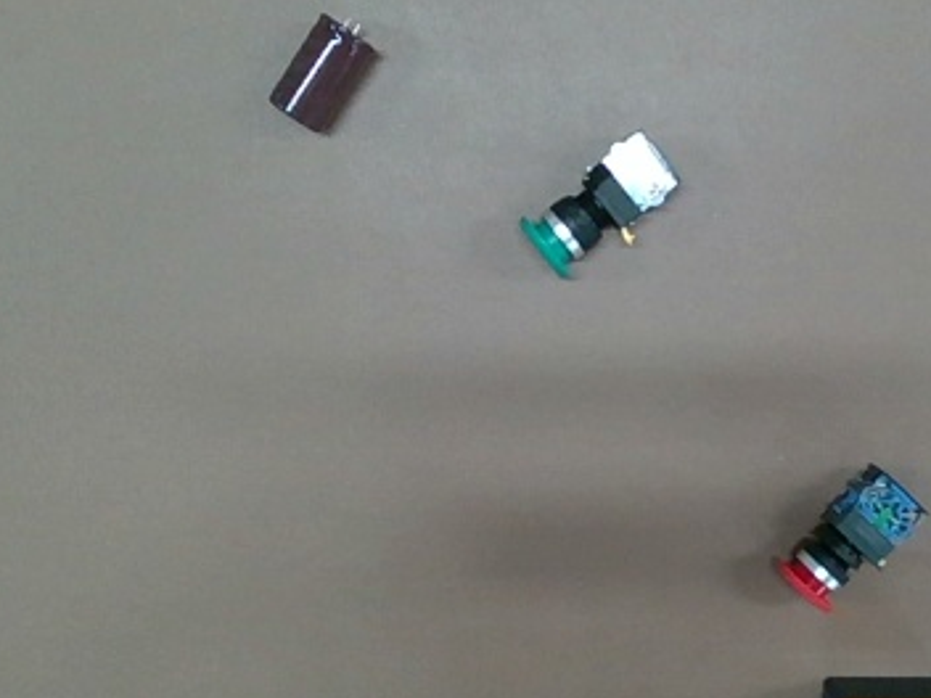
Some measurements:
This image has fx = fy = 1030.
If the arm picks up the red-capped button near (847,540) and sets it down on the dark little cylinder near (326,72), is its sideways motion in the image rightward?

no

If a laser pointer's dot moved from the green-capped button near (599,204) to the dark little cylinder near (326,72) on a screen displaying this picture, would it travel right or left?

left

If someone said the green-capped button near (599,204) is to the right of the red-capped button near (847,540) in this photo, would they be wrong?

yes

